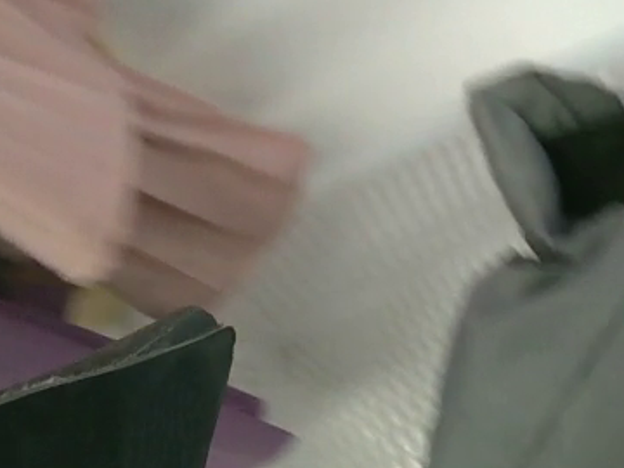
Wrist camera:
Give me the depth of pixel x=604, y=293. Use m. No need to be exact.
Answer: That's 0.29 m.
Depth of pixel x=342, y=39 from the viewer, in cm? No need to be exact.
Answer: It's roughly 57 cm from the lens.
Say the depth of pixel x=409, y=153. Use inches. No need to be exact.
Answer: About 18 in from the camera.
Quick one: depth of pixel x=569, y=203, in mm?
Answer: Roughly 359 mm.
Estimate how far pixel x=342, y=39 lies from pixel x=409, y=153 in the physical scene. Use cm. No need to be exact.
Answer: The distance is about 15 cm.
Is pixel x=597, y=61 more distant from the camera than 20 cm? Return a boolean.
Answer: true
